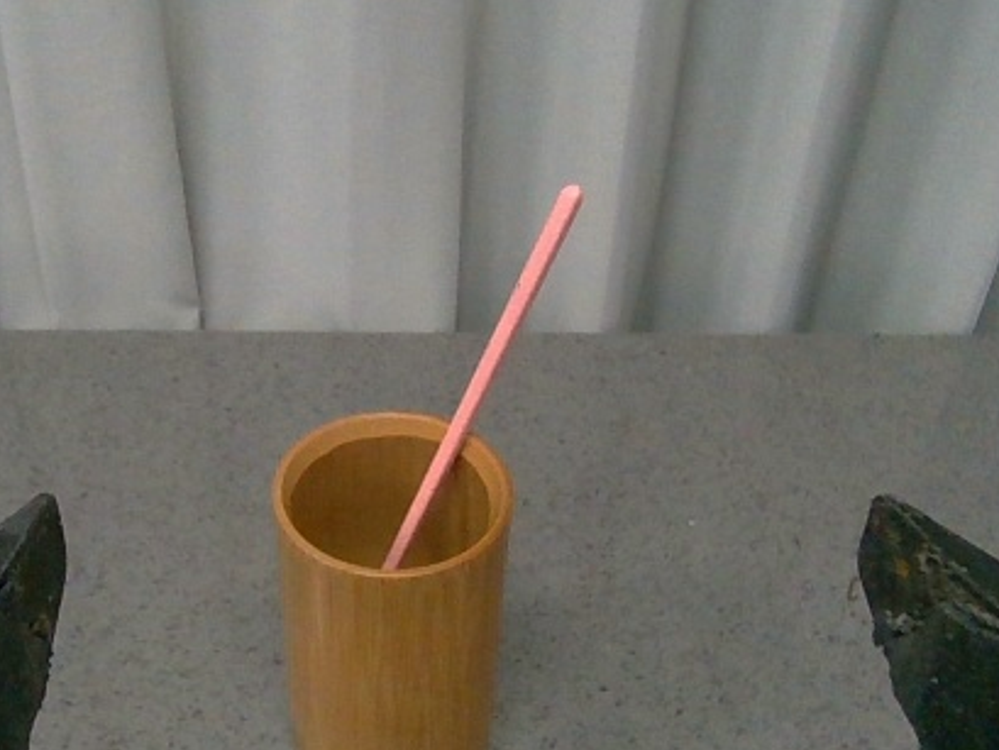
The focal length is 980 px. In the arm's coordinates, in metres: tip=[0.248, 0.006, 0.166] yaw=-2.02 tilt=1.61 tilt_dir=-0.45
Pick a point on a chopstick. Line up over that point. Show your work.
Chopstick: pixel (484, 377)
Spot straight below the gripper: below the picture
Gap right in the picture ≈ 0.031 m
Gap up in the picture ≈ 0.208 m
Picture right, in the arm's axes = (cos(yaw), sin(yaw)) = (cos(-2.02), sin(-2.02)) = (-0.434, -0.901)
Picture up, in the arm's axes = (-sin(yaw), cos(yaw)) = (0.901, -0.434)
Move = gap right × picture right + gap up × picture up = 0.031 × (-0.434, -0.901) + 0.208 × (0.901, -0.434) = (0.174, -0.118) m
New position = tip + move = (0.248, 0.006) + (0.174, -0.118) = (0.422, -0.112) m
Distance to move = √(0.174² + (-0.118)²) = 0.210 m
Lined up to begin with (within 0.02 m)? 0.210 ≥ 0.02, so no
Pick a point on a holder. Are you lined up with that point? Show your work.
Holder: pixel (392, 685)
Spot straight below the gripper: below the picture
Gap right in the picture ≈ -0.004 m
Gap up in the picture ≈ 0.145 m
Picture right, in the arm's axes = (cos(yaw), sin(yaw)) = (cos(-2.02), sin(-2.02)) = (-0.434, -0.901)
Picture up, in the arm's axes = (-sin(yaw), cos(yaw)) = (0.901, -0.434)
Move = gap right × picture right + gap up × picture up = -0.004 × (-0.434, -0.901) + 0.145 × (0.901, -0.434) = (0.132, -0.059) m
New position = tip + move = (0.248, 0.006) + (0.132, -0.059) = (0.380, -0.053) m
Distance to move = √(0.132² + (-0.059)²) = 0.145 m
Lined up (within 0.02 m)? 0.145 ≥ 0.02, so no
